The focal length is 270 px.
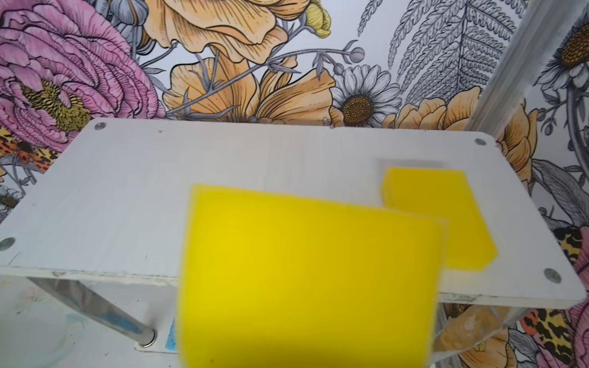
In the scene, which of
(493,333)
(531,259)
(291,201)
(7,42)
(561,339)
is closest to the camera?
(291,201)

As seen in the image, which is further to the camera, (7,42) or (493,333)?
(7,42)

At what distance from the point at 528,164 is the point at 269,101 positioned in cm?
39.6

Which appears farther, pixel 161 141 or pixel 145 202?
pixel 161 141

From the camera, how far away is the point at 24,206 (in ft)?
0.849

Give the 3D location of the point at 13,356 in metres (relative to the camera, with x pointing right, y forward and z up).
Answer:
(-0.529, 0.475, -0.302)

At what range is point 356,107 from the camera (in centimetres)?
46.0

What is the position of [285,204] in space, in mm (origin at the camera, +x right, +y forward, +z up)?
(-2, 72, -6)

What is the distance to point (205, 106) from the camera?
18.34 inches

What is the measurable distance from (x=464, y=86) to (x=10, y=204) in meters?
1.009

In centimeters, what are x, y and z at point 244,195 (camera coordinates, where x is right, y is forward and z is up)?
(-1.4, 7.3, -0.3)

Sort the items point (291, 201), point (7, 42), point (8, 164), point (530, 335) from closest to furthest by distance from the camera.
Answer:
1. point (291, 201)
2. point (530, 335)
3. point (7, 42)
4. point (8, 164)

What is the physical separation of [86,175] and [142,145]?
62 mm

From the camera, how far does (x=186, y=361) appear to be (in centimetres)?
6.9

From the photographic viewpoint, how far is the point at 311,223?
0.231 feet

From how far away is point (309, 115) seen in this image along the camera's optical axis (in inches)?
18.55

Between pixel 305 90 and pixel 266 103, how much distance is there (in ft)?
0.223

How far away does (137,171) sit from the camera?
11.38 inches

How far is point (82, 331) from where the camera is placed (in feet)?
1.648

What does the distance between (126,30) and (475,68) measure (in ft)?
1.657

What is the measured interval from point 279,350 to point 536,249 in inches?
10.44

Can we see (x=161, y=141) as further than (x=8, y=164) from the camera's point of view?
No

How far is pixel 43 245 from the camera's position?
229mm
